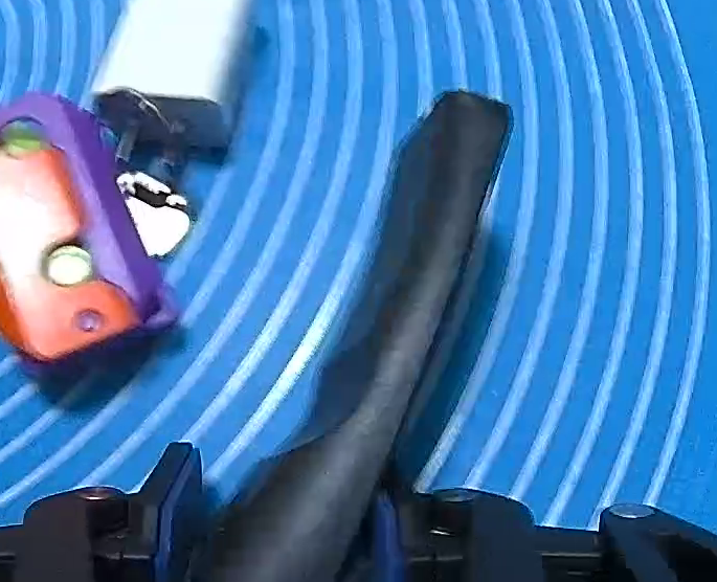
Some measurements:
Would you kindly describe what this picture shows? A long, curved black object lies between the jaws of a dark gripper above a blue surface, with an orange-and-purple item and a white block-shaped item to the left.
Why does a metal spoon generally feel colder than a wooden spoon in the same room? Metal conducts heat away from the hand more quickly than wood does.
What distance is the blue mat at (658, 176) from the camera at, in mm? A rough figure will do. About 197 mm
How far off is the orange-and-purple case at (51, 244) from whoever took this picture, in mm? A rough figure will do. About 167 mm
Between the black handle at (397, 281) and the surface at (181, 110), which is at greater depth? The surface at (181, 110)
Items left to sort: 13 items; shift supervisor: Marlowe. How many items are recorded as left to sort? 13 items
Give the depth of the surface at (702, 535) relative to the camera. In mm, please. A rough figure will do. About 85 mm
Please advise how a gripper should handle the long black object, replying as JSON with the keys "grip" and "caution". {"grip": "Close the jaws firmly on either side of its narrow body.", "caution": "Move slowly so that its free end does not strike the nearby items."}
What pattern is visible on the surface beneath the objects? Pale curved lines
